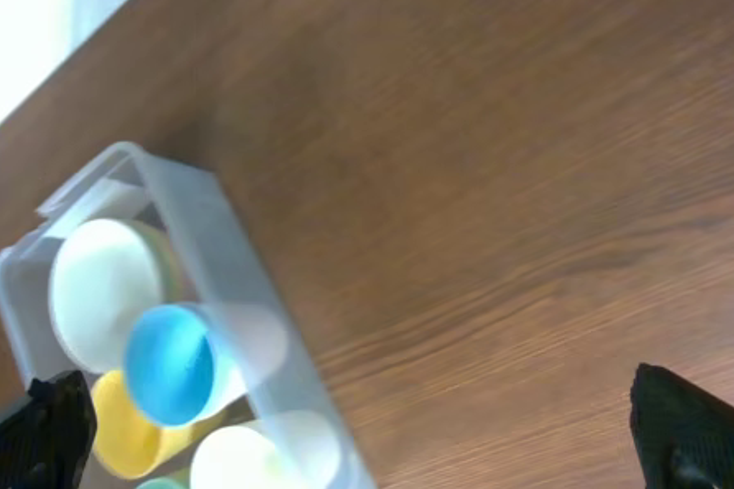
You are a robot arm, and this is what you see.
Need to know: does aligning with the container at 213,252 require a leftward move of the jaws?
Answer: Yes
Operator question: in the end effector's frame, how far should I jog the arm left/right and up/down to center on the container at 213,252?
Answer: The gripper should go 9.9 cm left and 11.9 cm down.
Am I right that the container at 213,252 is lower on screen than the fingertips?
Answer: No.
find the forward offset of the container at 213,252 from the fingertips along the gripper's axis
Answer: I'd say 26.0 cm.
